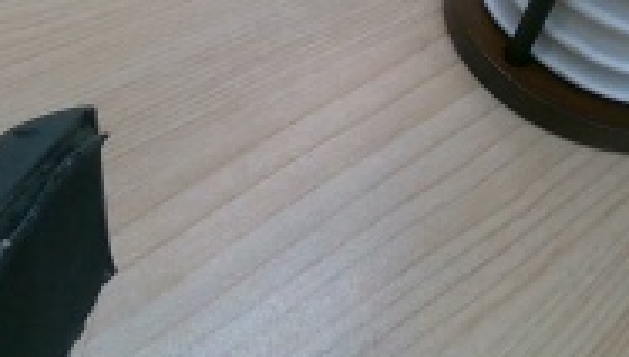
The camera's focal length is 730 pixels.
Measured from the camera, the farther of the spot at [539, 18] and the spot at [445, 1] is the spot at [445, 1].
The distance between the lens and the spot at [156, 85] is twenty-one centimetres.
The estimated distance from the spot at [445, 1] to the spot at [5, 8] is fourteen centimetres.
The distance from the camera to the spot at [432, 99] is twenty-two centimetres.
